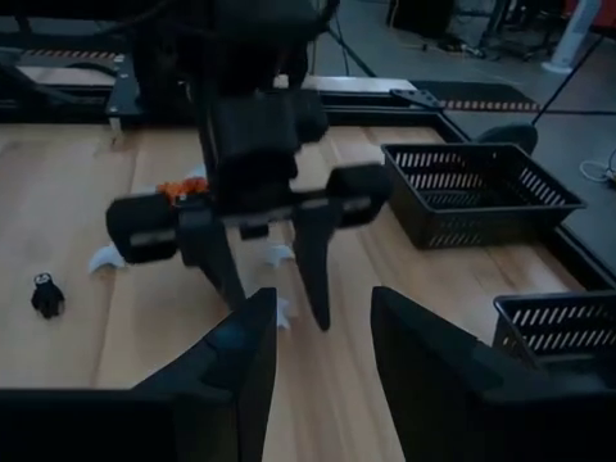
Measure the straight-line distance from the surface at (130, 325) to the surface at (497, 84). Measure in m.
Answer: Approximately 3.582 m.
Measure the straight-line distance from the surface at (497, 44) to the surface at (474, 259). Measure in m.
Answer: Approximately 4.330 m.
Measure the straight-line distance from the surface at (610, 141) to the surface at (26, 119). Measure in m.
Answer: Approximately 3.186 m.
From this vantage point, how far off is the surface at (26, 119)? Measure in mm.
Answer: Somewhere near 462 mm.
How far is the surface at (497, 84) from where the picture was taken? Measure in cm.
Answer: It's roughly 327.1 cm from the lens.
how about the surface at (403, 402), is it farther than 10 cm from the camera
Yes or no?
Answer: No.
